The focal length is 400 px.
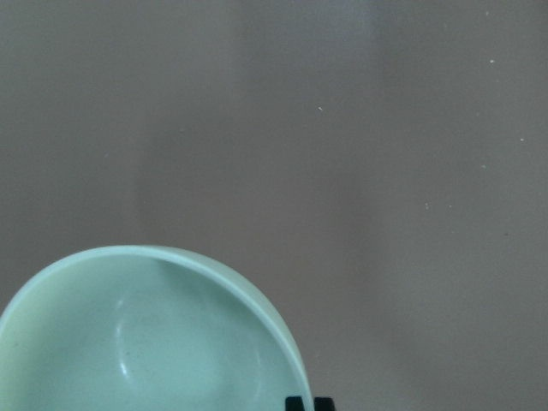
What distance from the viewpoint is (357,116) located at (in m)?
0.327

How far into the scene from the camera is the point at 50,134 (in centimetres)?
38.0

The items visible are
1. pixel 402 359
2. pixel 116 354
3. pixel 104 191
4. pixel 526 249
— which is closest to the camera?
pixel 116 354

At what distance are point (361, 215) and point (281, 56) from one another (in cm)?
15.1

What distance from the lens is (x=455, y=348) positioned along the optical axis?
0.323 metres

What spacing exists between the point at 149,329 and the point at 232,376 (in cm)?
5.1

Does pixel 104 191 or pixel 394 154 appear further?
pixel 104 191

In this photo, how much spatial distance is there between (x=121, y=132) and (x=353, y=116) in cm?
21.1

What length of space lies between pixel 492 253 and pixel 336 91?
0.181 metres

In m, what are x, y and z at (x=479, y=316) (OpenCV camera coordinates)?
(0.165, 0.090, 0.318)

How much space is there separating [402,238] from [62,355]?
9.90 inches

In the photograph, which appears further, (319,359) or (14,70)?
(14,70)

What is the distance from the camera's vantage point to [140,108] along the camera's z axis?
1.186 feet

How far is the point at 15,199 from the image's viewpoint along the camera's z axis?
0.391 meters

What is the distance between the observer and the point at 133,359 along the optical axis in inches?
8.29

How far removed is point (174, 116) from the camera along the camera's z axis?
35.6 cm

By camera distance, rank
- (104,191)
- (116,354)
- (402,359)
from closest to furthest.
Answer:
(116,354) → (402,359) → (104,191)

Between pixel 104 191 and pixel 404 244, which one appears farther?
pixel 104 191

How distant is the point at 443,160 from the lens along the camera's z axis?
31.7 centimetres

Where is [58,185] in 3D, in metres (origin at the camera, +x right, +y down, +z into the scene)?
(-0.209, -0.018, 0.381)

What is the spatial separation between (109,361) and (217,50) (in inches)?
10.22

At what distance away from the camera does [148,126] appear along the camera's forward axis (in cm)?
36.1

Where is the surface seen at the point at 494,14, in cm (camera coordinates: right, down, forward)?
(17.0, -14.6, 30.5)
